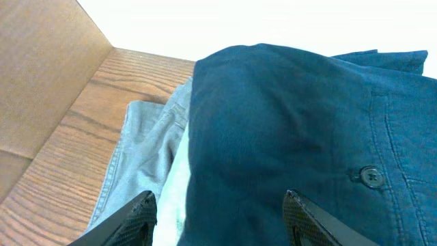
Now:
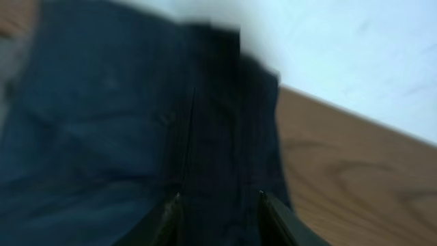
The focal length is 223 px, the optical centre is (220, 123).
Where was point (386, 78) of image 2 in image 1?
out of view
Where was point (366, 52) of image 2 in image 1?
out of view
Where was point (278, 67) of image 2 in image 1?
out of view
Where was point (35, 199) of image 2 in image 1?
out of view
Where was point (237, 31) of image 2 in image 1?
[425, 55]
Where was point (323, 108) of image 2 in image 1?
out of view
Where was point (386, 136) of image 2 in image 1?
out of view
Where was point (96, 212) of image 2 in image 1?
out of view
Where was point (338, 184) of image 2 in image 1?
out of view
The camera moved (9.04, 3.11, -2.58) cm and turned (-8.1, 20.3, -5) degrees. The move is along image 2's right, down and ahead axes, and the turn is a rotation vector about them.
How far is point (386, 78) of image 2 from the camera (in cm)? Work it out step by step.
Same point in image 1: out of view, so can't triangulate
Depth by eye ≈ 25.0 cm
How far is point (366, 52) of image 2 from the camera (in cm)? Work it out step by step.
Same point in image 1: out of view, so can't triangulate
Depth by eye ≈ 22.9 cm
